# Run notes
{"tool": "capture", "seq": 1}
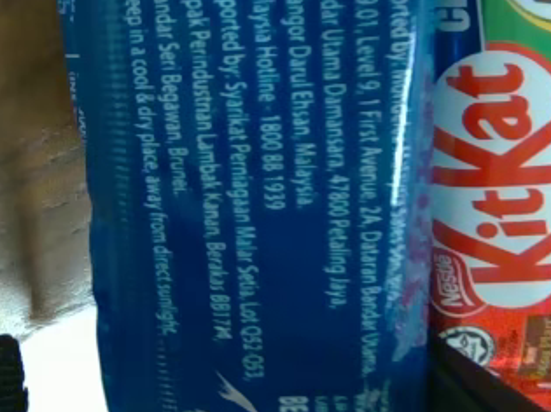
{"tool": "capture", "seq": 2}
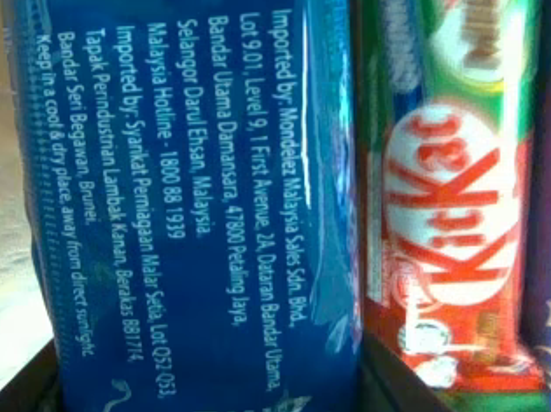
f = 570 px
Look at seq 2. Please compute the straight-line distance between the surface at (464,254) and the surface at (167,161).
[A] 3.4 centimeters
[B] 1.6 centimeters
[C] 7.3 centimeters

C

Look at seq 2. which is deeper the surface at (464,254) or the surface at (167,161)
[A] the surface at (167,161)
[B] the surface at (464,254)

B

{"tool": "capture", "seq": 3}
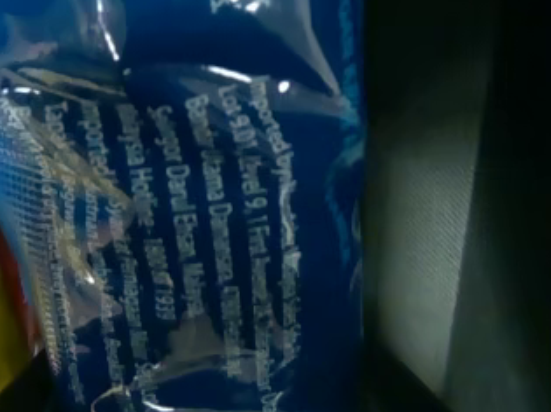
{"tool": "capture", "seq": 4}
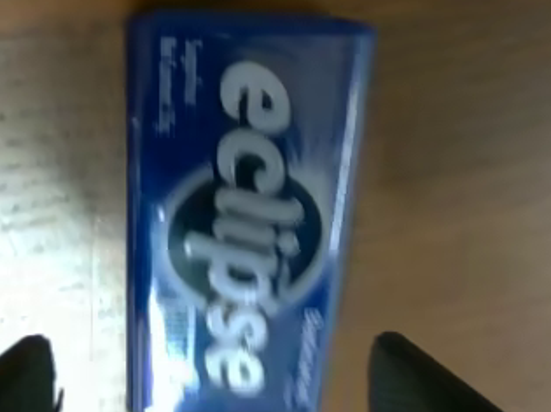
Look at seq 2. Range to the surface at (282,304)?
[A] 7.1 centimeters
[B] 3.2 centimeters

A

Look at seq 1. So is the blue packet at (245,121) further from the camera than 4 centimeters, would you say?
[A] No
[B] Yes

B

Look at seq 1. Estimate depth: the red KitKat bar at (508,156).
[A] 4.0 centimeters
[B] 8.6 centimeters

B

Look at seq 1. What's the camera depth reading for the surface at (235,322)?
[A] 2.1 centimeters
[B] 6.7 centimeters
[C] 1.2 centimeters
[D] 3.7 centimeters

B

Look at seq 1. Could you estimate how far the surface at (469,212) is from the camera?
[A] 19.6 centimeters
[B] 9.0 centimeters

B

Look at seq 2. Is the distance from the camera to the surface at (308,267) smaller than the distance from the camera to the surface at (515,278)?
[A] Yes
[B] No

A

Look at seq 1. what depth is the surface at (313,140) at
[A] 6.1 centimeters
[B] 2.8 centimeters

A

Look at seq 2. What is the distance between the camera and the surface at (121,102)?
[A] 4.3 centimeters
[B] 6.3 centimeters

B

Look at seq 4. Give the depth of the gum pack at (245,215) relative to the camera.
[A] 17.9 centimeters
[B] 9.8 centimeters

B

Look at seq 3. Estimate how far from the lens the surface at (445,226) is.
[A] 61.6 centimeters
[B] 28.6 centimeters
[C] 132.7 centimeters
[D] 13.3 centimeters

D

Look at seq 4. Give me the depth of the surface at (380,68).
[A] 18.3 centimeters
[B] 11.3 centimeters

B

